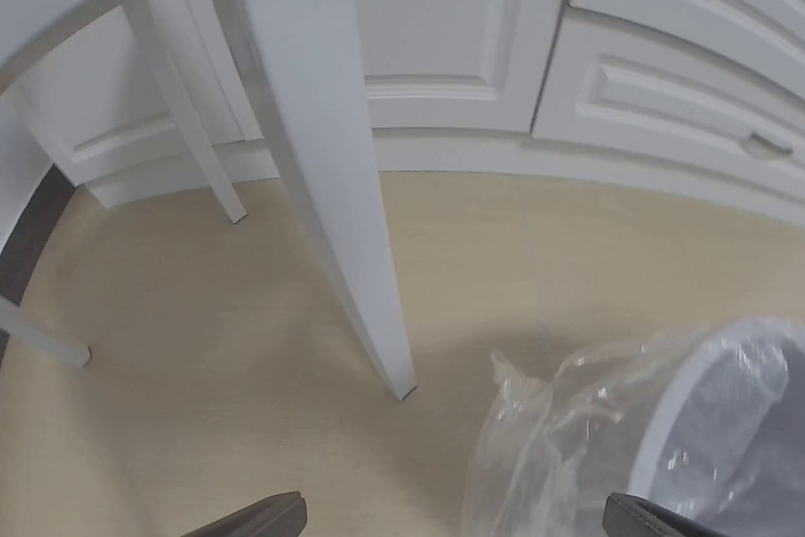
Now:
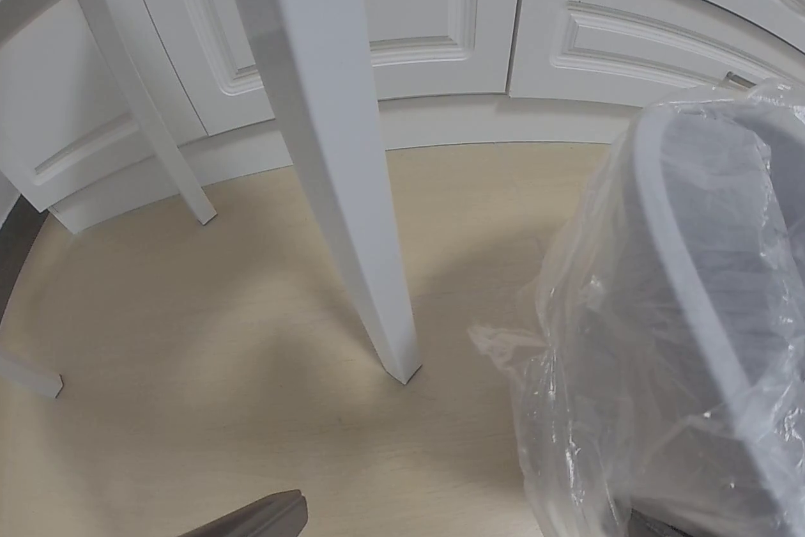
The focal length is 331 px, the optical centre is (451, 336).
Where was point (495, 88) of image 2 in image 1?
[519, 128]
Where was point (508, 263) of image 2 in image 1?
[507, 300]
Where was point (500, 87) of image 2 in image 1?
[524, 127]
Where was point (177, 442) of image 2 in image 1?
[196, 424]
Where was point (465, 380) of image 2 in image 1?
[454, 402]
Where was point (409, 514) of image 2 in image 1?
[391, 510]
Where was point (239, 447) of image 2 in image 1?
[252, 435]
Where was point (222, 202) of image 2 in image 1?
[253, 202]
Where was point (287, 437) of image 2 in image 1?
[295, 432]
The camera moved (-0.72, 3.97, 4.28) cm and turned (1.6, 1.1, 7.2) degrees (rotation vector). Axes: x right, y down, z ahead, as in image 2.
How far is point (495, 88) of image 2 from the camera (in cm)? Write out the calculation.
Same point in image 1: (519, 128)
Lens distortion: too large to triangulate
Depth ≈ 36.5 cm
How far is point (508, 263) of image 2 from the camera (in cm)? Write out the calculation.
Same point in image 1: (507, 300)
Lens distortion: small
With the camera's turn undone = (507, 300) rotated by (-1.6, -1.1, -7.2) degrees = (496, 303)
Disparity in y = 303 − 263 = 40 px
Pixels from centre = 303 − 336 = -33 px
Depth = (focal length × move down − pixels from centre × move ahead) / disparity = (331 × 3.97 − (-33) × 4.28) / 40 = (1314.07 − (-141.24)) / 40 = 1455.31 / 40 = 36.4 cm
